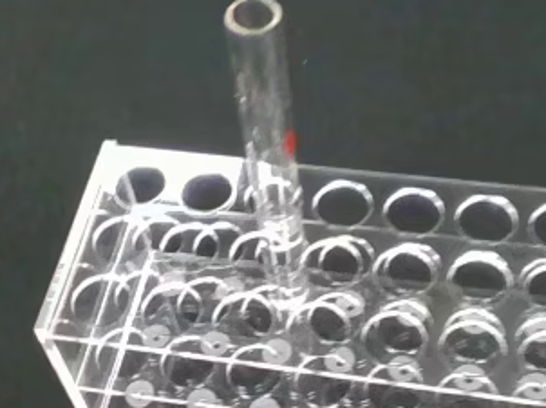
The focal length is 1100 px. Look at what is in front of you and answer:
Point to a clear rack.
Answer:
[445,333]

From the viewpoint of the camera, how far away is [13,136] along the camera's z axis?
0.501 metres

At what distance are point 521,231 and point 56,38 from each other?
0.269m

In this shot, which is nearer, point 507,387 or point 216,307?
point 507,387

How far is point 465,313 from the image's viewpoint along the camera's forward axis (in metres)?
0.380

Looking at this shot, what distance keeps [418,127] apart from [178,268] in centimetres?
13.7

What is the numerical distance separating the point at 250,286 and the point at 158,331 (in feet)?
0.140

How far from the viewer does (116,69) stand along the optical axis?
52.1 cm

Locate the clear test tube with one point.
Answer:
(264, 150)

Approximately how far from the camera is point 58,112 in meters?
0.507

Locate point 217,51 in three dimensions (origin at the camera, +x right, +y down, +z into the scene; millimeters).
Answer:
(-26, -72, 523)

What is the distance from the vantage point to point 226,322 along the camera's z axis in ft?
1.354

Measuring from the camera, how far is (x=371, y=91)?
0.500 meters

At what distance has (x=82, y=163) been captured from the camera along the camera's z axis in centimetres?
48.8

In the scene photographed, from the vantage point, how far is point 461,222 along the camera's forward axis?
1.291 feet

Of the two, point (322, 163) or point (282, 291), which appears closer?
point (282, 291)

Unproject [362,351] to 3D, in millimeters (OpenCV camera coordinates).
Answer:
(32, 53, 391)

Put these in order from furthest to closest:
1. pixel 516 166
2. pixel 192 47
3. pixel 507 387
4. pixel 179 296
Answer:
pixel 192 47
pixel 516 166
pixel 179 296
pixel 507 387

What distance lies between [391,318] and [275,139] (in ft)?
0.316
